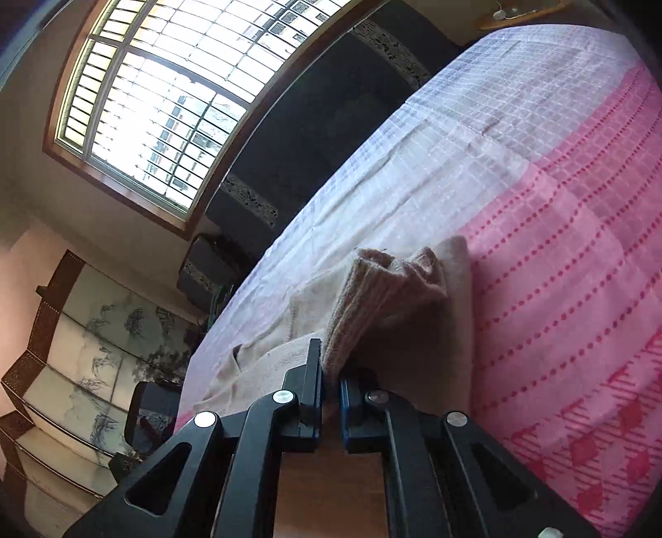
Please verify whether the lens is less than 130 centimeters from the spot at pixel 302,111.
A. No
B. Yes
B
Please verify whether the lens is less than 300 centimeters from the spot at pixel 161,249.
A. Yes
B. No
A
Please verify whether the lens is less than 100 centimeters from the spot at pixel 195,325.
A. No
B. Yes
A
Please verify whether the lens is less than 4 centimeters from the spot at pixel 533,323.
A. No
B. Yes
A
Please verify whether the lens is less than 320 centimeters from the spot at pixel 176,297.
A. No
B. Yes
B
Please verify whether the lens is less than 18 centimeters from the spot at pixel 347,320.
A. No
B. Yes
B
